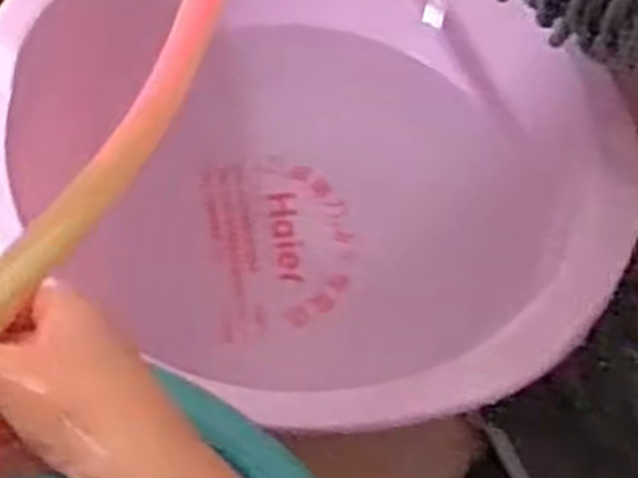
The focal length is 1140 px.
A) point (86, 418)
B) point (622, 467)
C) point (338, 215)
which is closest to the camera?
point (86, 418)

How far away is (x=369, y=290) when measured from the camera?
2.625 ft

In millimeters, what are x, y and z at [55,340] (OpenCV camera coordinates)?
(-98, 38, 416)

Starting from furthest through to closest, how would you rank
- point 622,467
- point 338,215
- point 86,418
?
point 338,215, point 622,467, point 86,418

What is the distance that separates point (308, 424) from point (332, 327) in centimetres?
13.7

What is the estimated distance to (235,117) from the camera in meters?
0.848

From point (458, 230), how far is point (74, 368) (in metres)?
0.443

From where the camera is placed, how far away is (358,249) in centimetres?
81.5

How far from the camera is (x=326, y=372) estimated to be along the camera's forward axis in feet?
2.486

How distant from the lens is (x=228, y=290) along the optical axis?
807 millimetres

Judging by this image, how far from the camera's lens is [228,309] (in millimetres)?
797

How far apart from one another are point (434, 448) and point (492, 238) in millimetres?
145

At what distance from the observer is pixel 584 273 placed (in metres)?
0.639

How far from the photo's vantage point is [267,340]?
0.780m

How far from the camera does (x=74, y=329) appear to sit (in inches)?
16.61

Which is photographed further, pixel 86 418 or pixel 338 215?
pixel 338 215

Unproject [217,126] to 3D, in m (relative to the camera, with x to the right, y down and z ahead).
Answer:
(-0.076, -0.084, 0.852)

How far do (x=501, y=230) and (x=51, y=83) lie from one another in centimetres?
31.2

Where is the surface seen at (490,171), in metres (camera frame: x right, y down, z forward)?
(0.114, -0.046, 0.789)

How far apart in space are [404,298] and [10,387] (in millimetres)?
430

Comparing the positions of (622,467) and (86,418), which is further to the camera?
(622,467)

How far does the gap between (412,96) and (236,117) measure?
0.132 m

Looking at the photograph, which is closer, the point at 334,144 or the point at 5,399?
the point at 5,399
